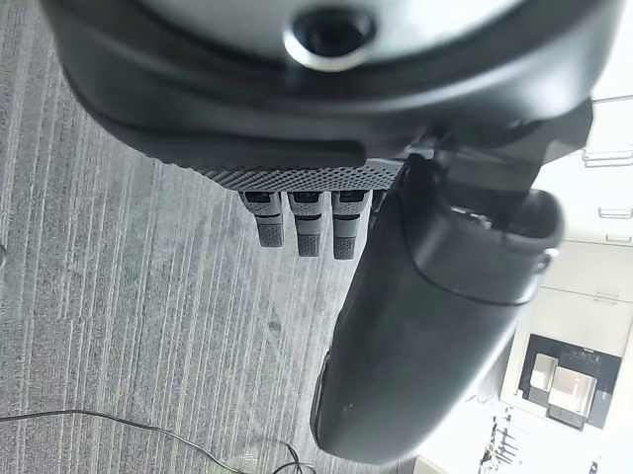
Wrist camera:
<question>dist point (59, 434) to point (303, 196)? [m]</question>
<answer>0.705</answer>
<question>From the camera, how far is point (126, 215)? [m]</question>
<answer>0.537</answer>
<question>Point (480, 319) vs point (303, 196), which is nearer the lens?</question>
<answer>point (480, 319)</answer>
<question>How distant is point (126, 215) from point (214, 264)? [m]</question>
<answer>0.195</answer>
